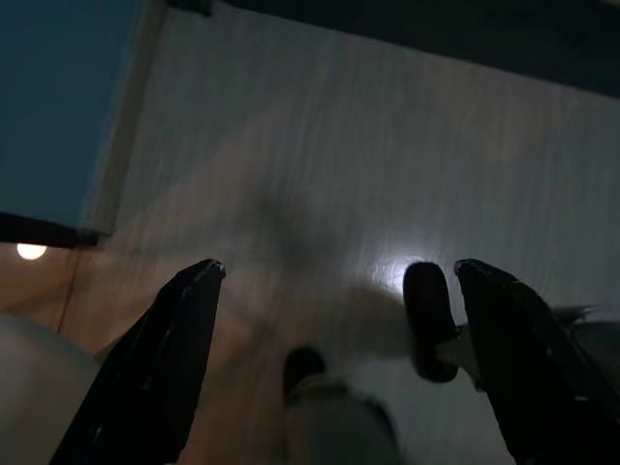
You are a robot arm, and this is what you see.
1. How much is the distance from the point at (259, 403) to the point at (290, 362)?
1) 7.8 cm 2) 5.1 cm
1)
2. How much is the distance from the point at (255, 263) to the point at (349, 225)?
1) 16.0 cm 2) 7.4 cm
1)
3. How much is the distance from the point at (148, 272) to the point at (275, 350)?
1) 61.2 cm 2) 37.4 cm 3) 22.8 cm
3)
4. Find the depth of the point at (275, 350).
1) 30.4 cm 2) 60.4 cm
2)
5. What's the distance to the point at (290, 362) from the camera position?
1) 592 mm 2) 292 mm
1)
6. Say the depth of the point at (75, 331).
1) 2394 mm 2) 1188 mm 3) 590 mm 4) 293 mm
3)
